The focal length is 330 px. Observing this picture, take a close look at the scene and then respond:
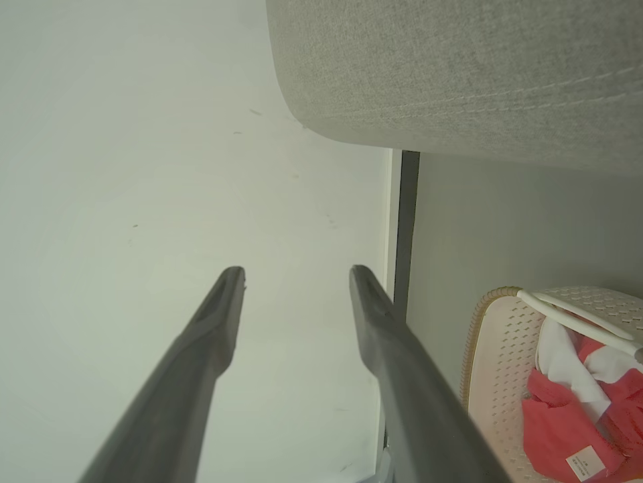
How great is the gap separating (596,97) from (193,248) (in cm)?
64.9

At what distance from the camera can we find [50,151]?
1.731 feet

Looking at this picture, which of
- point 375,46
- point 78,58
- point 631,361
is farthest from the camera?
point 78,58

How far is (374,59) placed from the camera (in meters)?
0.204

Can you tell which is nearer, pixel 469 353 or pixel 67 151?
pixel 469 353

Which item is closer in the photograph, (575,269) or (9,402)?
(575,269)

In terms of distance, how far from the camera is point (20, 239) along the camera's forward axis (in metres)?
0.553

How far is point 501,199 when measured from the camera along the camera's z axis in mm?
536

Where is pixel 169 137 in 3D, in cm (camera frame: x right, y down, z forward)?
(-26.9, -18.3, 57.5)

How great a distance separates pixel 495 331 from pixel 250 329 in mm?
524

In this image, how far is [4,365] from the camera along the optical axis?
0.609 meters

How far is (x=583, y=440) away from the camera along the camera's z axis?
34.1cm

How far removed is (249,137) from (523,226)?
1.596 ft

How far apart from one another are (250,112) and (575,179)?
511 millimetres

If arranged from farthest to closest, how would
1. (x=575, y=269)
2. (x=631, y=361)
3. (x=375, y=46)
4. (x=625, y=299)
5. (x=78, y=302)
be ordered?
(x=78, y=302)
(x=575, y=269)
(x=625, y=299)
(x=631, y=361)
(x=375, y=46)

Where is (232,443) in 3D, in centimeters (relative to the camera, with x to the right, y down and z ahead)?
(-25.4, 58.0, 87.0)

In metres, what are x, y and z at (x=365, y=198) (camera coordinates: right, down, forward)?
(0.095, -0.092, 0.716)

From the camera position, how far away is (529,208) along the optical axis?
0.488 meters

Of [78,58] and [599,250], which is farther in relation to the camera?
[78,58]

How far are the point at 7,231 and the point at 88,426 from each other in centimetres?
50.1

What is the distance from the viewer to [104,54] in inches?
19.99

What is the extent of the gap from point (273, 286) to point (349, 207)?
0.246 m

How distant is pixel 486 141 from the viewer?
0.185 metres
